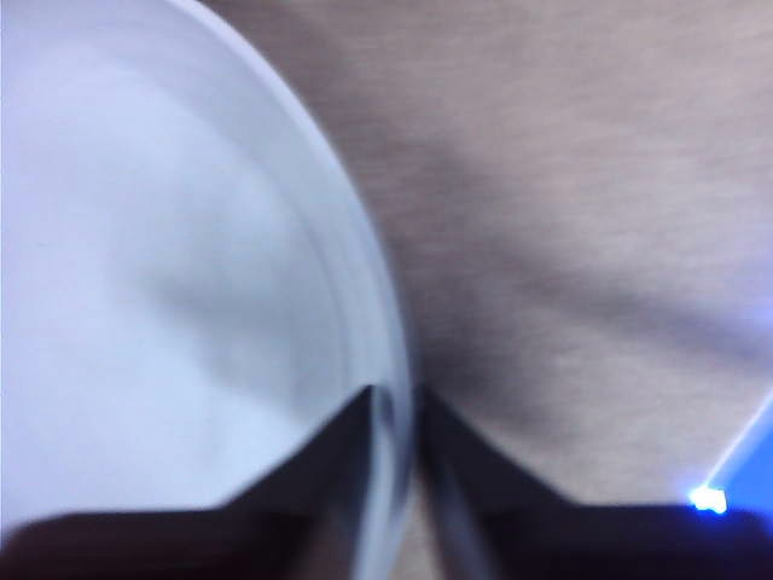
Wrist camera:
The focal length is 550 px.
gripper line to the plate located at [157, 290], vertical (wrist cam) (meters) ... up by 0.014
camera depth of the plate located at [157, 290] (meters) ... 0.164
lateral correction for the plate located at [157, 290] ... left
